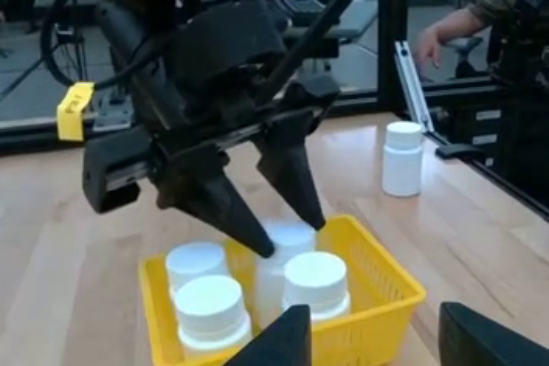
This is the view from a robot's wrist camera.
How must the yellow basket at pixel (357, 341) translate in the camera frame (left/right, up/down, forward/back) to arrive where the round white cap at pixel (208, 301) is?
1) 7.8 cm right; 2.5 cm up; 2.3 cm back 2) 7.8 cm right; 2.5 cm down; 2.3 cm back 3) 7.8 cm left; 2.5 cm down; 2.3 cm back 4) 7.8 cm left; 2.5 cm up; 2.3 cm back
=> 4)
Is the width of the round white cap at pixel (208, 301) small enough for fingers that open to 2 cm?
1) Yes 2) No
=> 2)
